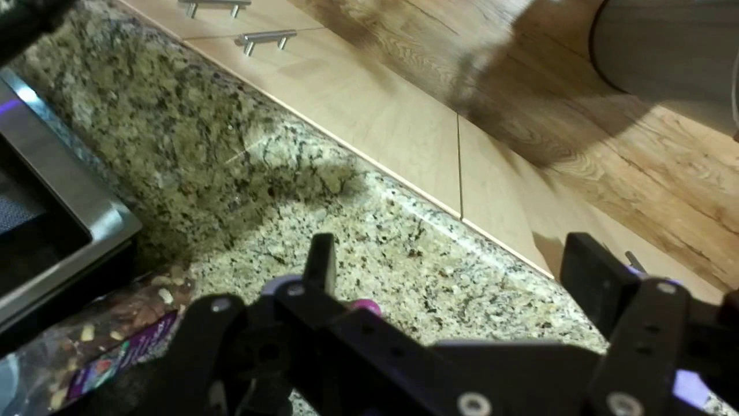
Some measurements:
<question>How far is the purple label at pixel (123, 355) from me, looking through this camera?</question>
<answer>Close to 42.1 cm.</answer>
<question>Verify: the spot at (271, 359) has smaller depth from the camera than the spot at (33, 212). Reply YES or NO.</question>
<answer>YES</answer>
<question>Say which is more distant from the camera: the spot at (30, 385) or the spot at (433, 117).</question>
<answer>The spot at (433, 117), I'd say.</answer>
